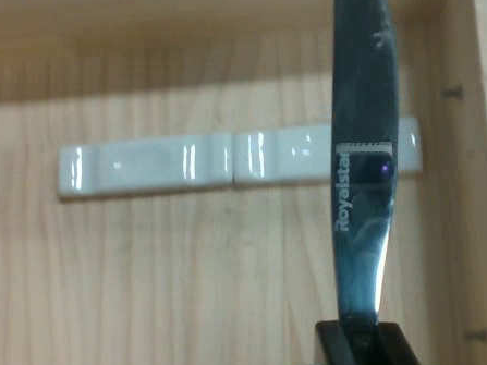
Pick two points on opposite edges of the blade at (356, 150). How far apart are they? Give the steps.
Real size ≈ 1.6 cm
Edges: (332, 150), (396, 151)
Size in pixels = sqrt((396 - 332)^2 + (151 - 150)^2) = 64 px
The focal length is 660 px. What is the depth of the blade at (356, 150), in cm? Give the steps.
Distance from the camera = focal length * real size / size in pixels = 660 * 1.6 / 64 = 16.5 cm
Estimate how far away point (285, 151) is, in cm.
40.1
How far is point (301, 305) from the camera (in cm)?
39.2
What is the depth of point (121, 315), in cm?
40.8
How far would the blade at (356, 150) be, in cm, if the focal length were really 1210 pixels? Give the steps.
Distance from the camera = focal length * real size / size in pixels = 1210 * 1.6 / 64 = 30.2 cm
